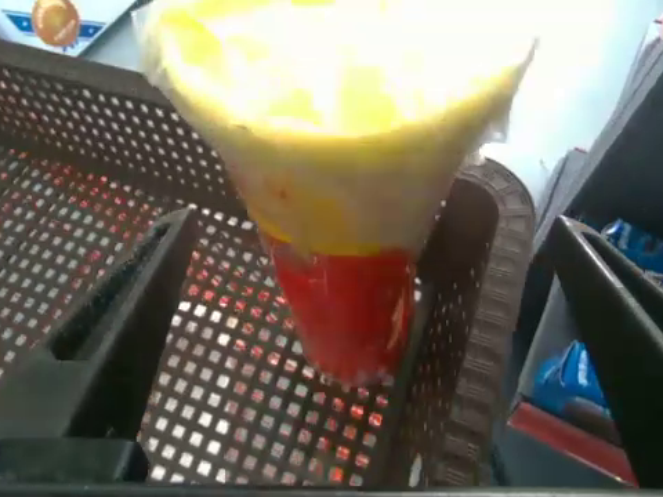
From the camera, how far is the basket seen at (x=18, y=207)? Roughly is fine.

341 mm.

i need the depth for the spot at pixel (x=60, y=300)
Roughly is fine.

304 mm.

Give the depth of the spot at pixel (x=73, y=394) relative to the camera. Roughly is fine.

72 mm.

